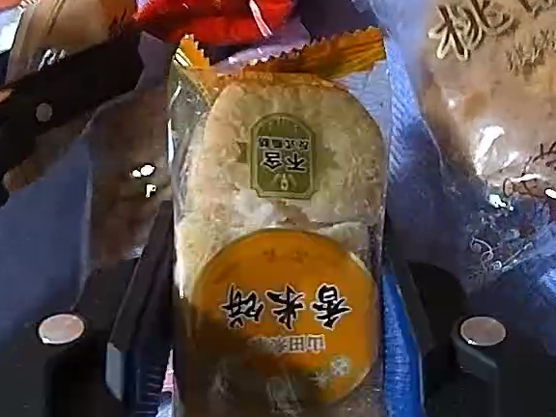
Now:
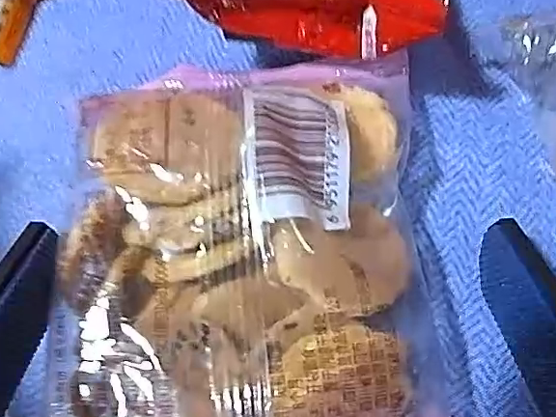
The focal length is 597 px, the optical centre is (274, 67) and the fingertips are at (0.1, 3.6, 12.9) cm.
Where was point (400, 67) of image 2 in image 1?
[296, 36]
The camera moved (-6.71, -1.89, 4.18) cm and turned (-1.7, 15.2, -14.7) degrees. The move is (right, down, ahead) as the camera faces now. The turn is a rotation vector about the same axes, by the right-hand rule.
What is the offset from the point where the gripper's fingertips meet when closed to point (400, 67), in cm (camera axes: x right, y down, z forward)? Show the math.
Match in image 1: (296, 36)
Lens distortion: small
Without the rotation = (296, 36) rotated by (1.7, -15.2, 14.7) degrees = (147, 3)
Shift in x = 147 - 400 = -253 px
Pixels from centre = 147 - 274 = -127 px
Depth = (focal length × move right - pixels from centre × move ahead) / shift = (597 × (-6.71) - (-127) × 4.18) / (-253) = (-4005.87 - (-530.86)) / (-253) = -3475.01 / (-253) = 13.7 cm
Right of the camera = (x - centre x) × depth / focal length = (400 - 274) × 13.7 / 597 = 2.9 cm
Down from the camera = (y - centre y) × depth / focal length = (67 - 67) × 13.7 / 597 = 0.0 cm
Offset = (right, down, depth) - fingertips = (2.9, 0.0, 13.7) - (0.1, 3.6, 12.9) = (2.8, -3.6, 0.8) cm
Between the fingers? no
